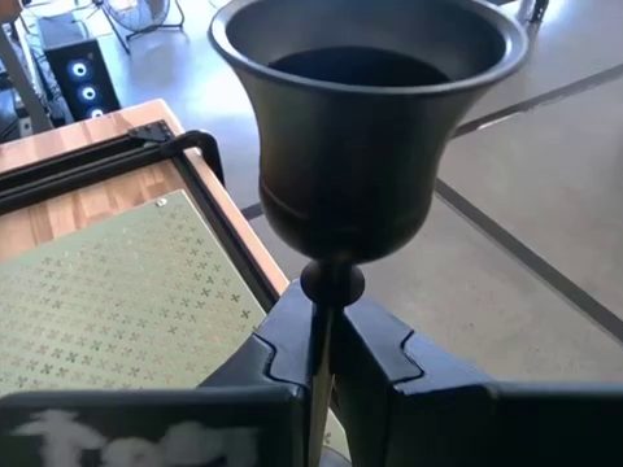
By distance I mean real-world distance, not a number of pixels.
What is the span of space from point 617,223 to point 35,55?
100.72 inches

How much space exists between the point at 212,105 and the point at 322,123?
2.509m

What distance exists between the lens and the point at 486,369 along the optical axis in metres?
1.305

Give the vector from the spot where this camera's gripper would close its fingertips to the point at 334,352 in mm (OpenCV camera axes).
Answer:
(1, 8, -15)

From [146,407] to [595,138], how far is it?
8.506 feet

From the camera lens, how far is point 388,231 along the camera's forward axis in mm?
82

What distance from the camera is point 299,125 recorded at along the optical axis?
0.067 metres

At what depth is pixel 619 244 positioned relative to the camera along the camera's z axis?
5.472 feet

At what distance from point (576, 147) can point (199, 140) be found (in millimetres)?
2091

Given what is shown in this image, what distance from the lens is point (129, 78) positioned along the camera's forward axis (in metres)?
2.655

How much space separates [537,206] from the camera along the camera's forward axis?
181.5cm

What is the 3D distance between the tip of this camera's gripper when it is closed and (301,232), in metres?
0.033

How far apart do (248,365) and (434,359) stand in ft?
0.095

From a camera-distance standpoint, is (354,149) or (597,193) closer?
(354,149)

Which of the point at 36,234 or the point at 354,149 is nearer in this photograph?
the point at 354,149

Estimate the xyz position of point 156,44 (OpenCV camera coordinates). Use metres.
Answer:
(-1.144, -1.392, 3.029)

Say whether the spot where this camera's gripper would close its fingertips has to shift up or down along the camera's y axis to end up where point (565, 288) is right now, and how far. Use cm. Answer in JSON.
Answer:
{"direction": "down", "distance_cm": 17.5}

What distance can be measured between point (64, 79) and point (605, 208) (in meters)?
2.432

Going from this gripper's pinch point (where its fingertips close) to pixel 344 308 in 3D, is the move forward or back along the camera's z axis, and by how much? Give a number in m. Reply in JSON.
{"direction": "back", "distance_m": 0.021}

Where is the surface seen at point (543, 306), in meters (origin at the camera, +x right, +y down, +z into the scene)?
(0.781, 0.248, 1.465)

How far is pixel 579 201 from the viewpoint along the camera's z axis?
183.9cm

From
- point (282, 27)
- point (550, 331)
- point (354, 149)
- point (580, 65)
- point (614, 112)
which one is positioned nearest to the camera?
point (354, 149)

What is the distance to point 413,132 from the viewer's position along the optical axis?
0.066 meters

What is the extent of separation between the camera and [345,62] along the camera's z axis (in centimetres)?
9.6

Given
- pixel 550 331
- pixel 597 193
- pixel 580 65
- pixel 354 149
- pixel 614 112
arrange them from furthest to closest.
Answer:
pixel 580 65, pixel 614 112, pixel 597 193, pixel 550 331, pixel 354 149

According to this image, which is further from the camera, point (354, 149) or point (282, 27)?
point (282, 27)

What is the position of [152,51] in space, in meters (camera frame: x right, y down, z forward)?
(-1.140, -1.307, 2.945)
